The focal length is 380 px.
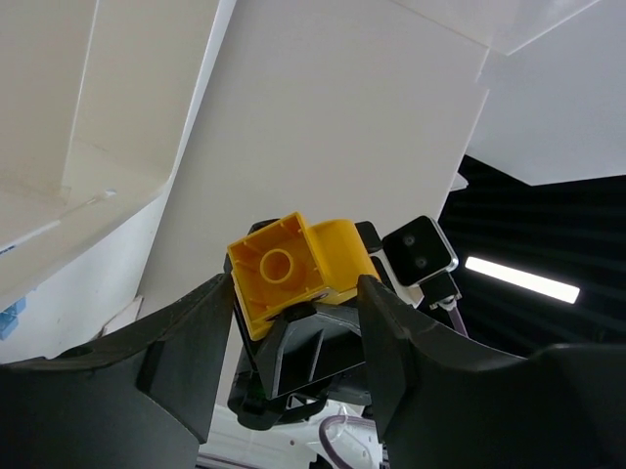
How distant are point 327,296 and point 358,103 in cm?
68.9

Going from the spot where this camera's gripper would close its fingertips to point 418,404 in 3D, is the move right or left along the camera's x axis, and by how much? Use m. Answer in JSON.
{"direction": "right", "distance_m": 0.025}

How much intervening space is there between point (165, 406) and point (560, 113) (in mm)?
1146

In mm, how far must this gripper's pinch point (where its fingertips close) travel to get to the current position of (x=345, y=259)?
23

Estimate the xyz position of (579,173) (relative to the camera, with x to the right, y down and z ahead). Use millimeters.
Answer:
(876, -221, 1254)

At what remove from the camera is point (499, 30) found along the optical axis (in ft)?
2.374

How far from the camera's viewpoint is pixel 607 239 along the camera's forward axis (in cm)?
221.4

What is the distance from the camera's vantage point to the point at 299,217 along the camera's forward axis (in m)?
0.146

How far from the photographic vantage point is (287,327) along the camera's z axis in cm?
14.6

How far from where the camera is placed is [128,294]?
2.146 ft

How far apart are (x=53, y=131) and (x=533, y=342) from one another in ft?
9.717

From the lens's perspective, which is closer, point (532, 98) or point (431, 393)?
point (431, 393)

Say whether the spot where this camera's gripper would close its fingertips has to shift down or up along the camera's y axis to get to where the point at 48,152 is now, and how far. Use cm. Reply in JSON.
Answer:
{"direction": "up", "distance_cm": 5.5}

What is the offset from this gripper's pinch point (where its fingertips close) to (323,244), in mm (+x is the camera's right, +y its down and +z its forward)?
(9, -14, 14)

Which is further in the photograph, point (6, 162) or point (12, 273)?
point (6, 162)

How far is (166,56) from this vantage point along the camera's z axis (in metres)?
0.230

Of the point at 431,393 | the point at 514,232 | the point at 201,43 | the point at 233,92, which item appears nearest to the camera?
the point at 431,393

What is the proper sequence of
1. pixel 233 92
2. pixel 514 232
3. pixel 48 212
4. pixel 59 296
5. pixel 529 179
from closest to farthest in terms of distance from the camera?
1. pixel 48 212
2. pixel 59 296
3. pixel 233 92
4. pixel 529 179
5. pixel 514 232

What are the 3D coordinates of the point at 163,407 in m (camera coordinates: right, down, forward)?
(-0.032, 0.035, 0.080)

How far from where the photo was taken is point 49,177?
171mm

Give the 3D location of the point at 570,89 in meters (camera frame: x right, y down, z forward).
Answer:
(0.571, -0.337, 0.845)

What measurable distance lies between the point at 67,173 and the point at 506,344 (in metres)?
3.080

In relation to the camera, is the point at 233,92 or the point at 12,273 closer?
the point at 12,273

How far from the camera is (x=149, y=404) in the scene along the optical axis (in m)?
0.073

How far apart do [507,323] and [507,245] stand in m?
0.594

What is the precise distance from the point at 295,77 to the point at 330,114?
0.097m

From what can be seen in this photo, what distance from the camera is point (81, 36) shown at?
0.153 m
